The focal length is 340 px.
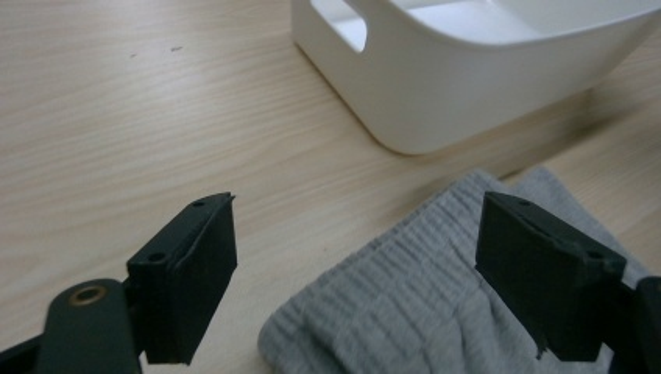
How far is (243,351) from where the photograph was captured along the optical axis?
153mm

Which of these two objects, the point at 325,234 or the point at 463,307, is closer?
the point at 463,307

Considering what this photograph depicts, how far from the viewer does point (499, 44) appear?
0.513 feet

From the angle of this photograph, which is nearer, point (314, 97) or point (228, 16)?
point (314, 97)

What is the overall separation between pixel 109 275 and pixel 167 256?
128mm

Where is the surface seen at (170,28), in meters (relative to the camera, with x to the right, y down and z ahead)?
(-0.137, -0.136, 0.289)

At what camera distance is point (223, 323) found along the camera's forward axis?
0.522ft

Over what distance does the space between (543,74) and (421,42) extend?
97 millimetres

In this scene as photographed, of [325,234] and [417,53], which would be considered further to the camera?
[325,234]

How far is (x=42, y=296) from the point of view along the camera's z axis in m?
0.155

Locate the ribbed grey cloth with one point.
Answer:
[437, 303]

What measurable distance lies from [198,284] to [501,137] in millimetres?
260

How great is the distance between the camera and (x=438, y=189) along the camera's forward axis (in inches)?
8.90

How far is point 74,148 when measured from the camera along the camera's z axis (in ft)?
0.670

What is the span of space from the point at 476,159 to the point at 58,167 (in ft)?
0.891

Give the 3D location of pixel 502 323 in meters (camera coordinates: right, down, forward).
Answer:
(0.074, 0.058, 0.142)

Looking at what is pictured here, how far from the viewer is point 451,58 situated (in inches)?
6.37

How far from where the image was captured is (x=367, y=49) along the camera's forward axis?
0.659ft
